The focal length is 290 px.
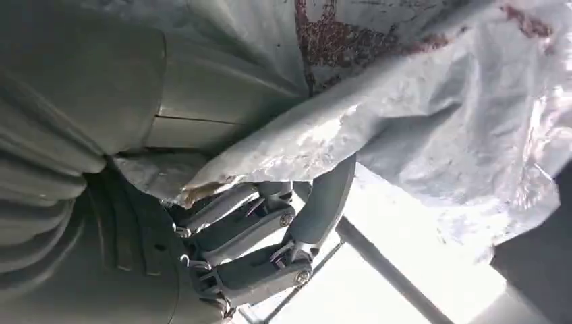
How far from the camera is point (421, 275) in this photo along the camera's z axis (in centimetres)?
257.8

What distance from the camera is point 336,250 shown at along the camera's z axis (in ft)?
9.490

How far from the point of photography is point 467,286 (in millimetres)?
2443

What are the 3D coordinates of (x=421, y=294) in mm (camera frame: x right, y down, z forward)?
(1182, 1152, 2551)

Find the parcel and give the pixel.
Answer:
(418,109)

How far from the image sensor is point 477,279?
241.8cm

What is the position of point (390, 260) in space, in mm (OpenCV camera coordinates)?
(957, 887, 2678)

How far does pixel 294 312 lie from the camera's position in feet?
9.927

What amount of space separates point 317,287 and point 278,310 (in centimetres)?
49.6

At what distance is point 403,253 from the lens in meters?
2.645

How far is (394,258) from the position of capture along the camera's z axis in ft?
8.747

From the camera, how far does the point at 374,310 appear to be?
108.17 inches
